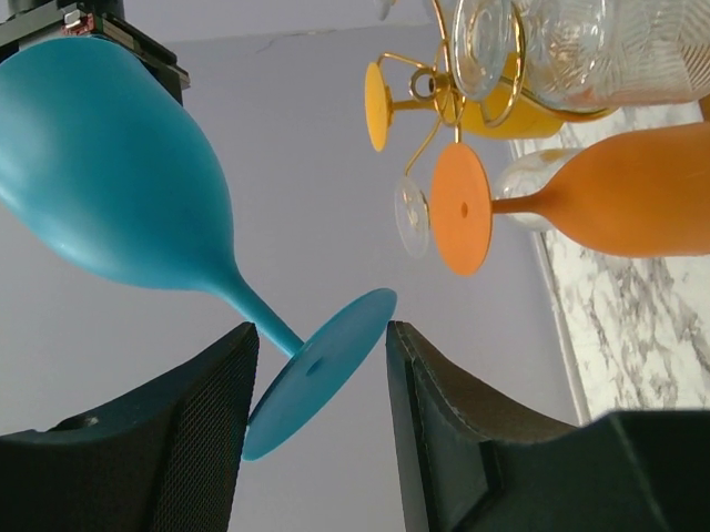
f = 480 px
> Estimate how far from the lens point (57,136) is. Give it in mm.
164 mm
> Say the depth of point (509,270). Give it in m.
0.826 m
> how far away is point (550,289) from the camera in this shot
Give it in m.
0.806 m
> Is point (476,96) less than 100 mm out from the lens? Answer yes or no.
No
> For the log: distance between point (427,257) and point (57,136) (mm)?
681 mm
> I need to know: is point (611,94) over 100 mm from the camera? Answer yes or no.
Yes
